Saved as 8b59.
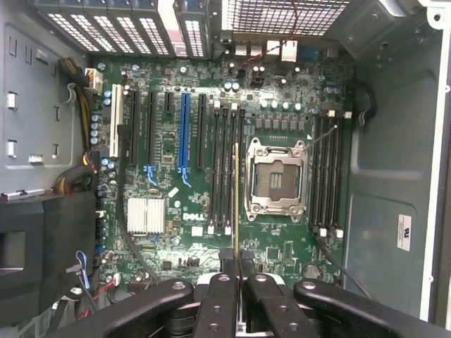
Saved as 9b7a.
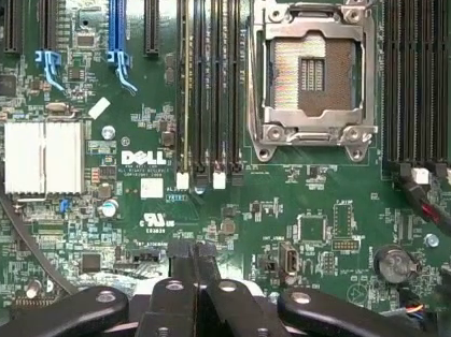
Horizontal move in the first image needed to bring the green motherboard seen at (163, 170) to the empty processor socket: right.
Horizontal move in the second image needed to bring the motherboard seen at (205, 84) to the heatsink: left.
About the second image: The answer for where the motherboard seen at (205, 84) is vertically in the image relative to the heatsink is up.
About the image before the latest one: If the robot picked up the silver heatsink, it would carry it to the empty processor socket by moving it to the right in the frame.
